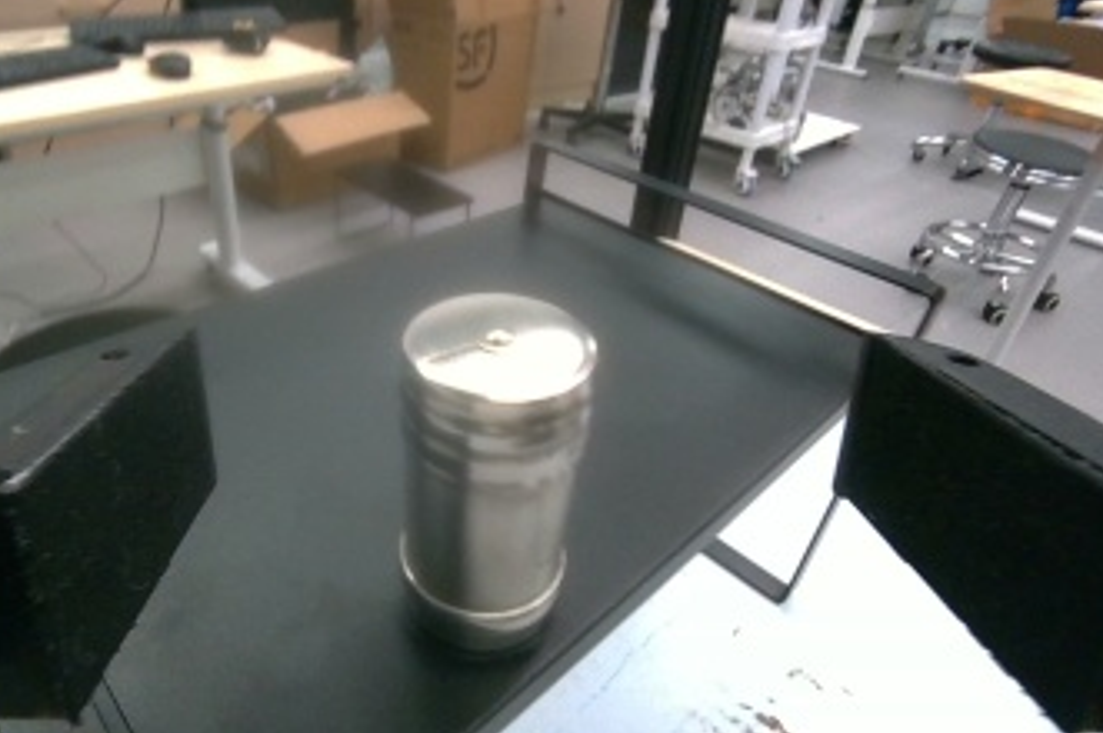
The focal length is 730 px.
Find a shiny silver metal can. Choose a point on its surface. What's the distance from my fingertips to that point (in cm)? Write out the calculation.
Where the fingertips would meet: pixel (512, 385), depth ≈ 11.4 cm
Shiny silver metal can: pixel (501, 351), depth ≈ 14.5 cm
Forward = object depth − fingertip depth = 14.5 − 11.4 = 3.1 cm
Right of the fingertips ≈ 0.1 cm
Down from the fingertips ≈ -0.5 cm
Total distance = √(forward² + right² + down²) = √(3.1² + 0.1² + (-0.5)²) = 3.1 cm
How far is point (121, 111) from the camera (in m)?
1.111
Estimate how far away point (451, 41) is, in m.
2.396
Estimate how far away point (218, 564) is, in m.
0.194
